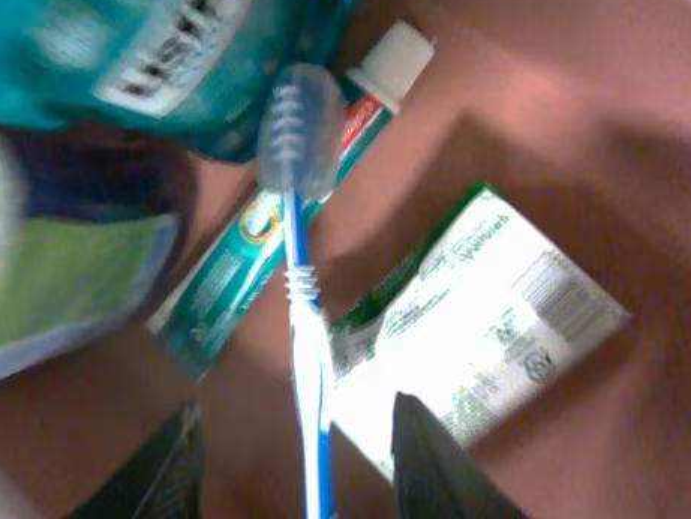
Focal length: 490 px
approach-axis distance from fingertips to the small toothpaste tube at [198, 315]	89 millimetres
camera depth of the blue toothbrush at [305, 111]	138 millimetres
wrist-cam gripper alignment to the teal Listerine bottle at [152, 56]	Left: 25 millimetres, up: 66 millimetres
vertical aim offset for the blue toothbrush at [305, 111], gripper frame	Up: 49 millimetres
the teal Listerine bottle at [152, 56] distance along gripper axis	30 millimetres
